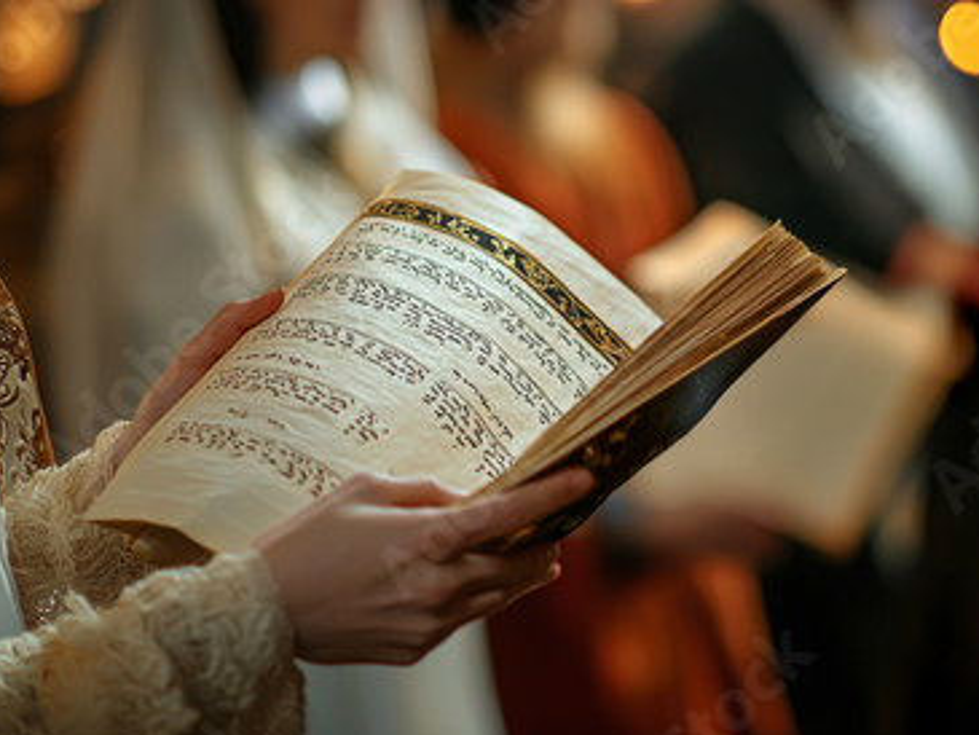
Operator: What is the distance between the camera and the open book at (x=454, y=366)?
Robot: Roughly 34.8 in.
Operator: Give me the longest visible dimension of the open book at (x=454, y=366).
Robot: Roughly 14.2 in.
